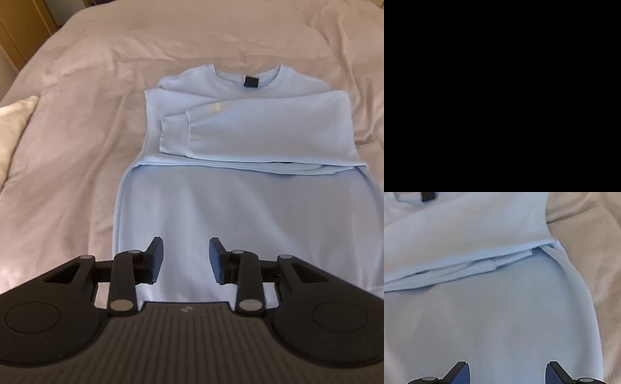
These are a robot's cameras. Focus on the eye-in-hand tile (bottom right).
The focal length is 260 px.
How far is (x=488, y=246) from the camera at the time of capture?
1.094 ft

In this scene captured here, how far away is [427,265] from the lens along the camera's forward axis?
336 millimetres

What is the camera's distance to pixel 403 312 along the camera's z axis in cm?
31.2

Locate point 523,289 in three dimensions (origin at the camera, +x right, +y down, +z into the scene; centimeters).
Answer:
(2.4, 0.1, 29.3)

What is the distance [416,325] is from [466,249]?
0.121 meters

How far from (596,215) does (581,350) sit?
0.218 metres

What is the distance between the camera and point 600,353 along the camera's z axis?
21.8cm

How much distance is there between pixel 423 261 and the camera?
35.1cm

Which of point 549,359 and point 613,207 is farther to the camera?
point 613,207

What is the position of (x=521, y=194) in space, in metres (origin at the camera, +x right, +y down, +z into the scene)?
(0.030, -0.153, 0.406)

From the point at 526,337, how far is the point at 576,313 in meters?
0.055

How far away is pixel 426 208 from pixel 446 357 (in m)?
0.329

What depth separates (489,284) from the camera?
0.310 meters

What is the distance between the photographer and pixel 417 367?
0.258 m

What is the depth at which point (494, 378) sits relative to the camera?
23.3 cm

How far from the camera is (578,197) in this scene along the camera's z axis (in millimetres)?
398

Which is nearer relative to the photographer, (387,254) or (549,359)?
(549,359)

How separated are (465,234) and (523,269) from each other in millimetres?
125

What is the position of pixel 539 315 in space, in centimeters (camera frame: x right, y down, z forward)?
(3.8, 2.8, 26.4)

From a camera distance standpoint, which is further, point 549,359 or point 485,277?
point 485,277

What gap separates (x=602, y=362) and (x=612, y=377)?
1.8 centimetres
